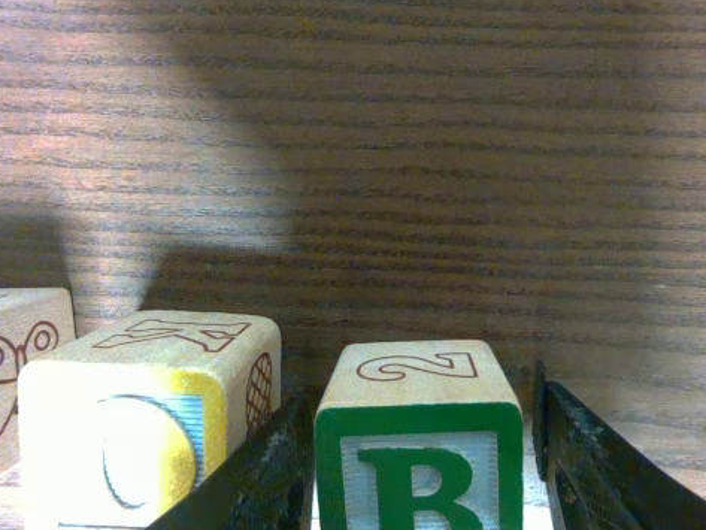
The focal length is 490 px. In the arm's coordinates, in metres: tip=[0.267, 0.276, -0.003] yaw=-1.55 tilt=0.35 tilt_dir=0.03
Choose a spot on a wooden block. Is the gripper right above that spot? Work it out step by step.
Wooden block: at (6, 326)
Spot straight below the gripper: (413, 437)
Gap right in the image ≈ -0.069 m
Gap up in the image ≈ 0.024 m
Image right, in the arm's axes = (cos(yaw), sin(yaw)) = (cos(-1.55), sin(-1.55)) = (0.021, -1.000)
Image up, in the arm's axes = (-sin(yaw), cos(yaw)) = (1.000, 0.021)
Move = gap right × image right + gap up × image up = -0.069 × (0.021, -1.000) + 0.024 × (1.000, 0.021) = (0.023, 0.070) m
Goal = tip + move = (0.267, 0.276) + (0.023, 0.070) = (0.290, 0.346) m
Length of the move = √(0.023² + 0.070²) = 0.074 m
Lined up (within 0.02 m)? 0.074 ≥ 0.02, so no
